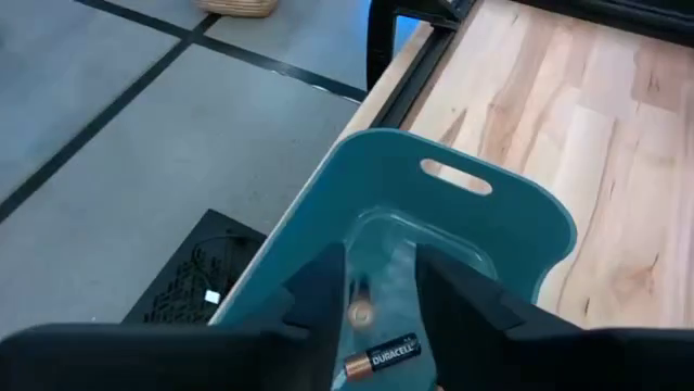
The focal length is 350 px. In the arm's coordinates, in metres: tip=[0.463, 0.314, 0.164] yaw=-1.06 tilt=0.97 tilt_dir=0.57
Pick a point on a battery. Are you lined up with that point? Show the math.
Battery: pixel (382, 358)
Where the gripper would land if it went straight down: (385, 356)
Gap right in the picture ~ -0.003 m
Gap up in the picture ~ -0.002 m
Picture right, in the arm's axes = (cos(yaw), sin(yaw)) = (cos(-1.06), sin(-1.06)) = (0.489, -0.872)
Picture up, in the arm's axes = (-sin(yaw), cos(yaw)) = (0.872, 0.489)
Move = gap right * picture right + gap up * picture up = -0.003 * (0.489, -0.872) + (-0.002) * (0.872, 0.489) = (-0.003, 0.002) m
Goal = tip + move = (0.463, 0.314) + (-0.003, 0.002) = (0.460, 0.316) m
Distance to move = sqrt((-0.003)**2 + 0.002**2) = 0.004 m
Lined up (within 0.02 m)? 0.004 < 0.02, so yes
